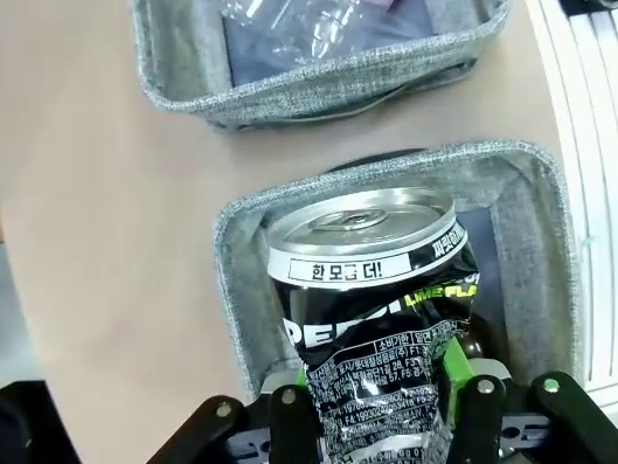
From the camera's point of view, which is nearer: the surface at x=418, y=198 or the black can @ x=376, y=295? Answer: black can @ x=376, y=295
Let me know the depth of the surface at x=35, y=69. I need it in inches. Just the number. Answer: 15.2
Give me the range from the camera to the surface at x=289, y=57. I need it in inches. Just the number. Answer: 12.1
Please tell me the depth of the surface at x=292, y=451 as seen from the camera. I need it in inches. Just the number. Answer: 3.5
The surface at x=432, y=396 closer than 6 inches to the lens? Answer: Yes
